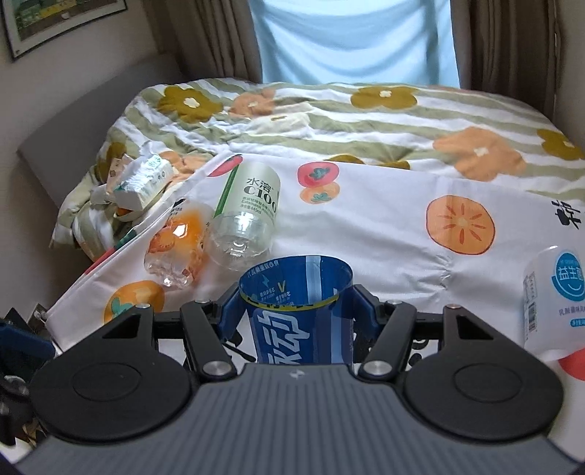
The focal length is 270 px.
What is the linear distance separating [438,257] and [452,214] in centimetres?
6.5

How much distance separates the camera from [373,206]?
0.973 feet

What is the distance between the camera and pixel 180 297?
0.26 m

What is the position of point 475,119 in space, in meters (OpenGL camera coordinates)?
(0.617, 0.372, -0.732)

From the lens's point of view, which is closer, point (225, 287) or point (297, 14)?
point (225, 287)

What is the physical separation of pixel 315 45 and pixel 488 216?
144.9 cm

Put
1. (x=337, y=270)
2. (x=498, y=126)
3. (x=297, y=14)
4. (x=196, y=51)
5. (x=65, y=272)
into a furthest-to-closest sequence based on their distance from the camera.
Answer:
(x=196, y=51) > (x=297, y=14) > (x=65, y=272) > (x=498, y=126) > (x=337, y=270)

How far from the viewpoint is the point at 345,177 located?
1.139ft

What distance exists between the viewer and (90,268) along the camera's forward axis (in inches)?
9.72

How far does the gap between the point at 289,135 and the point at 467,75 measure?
1.01 metres

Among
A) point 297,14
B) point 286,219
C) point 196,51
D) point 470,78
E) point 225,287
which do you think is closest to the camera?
point 225,287

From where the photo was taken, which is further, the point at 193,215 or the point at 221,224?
the point at 193,215

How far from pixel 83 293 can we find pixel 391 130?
0.84m

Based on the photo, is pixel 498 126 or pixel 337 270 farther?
pixel 498 126

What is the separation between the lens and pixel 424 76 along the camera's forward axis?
1.20m

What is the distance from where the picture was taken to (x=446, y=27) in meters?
0.93

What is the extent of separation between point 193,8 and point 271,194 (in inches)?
61.51

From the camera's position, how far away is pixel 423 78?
1.20 m

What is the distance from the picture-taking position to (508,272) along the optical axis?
0.20 meters

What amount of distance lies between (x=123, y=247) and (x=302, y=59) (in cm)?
149.6

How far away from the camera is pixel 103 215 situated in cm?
78.8

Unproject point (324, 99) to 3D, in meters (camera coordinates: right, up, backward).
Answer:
(0.114, 0.504, -0.987)

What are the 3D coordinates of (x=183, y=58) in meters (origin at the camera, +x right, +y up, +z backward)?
(-0.700, 1.062, -1.364)
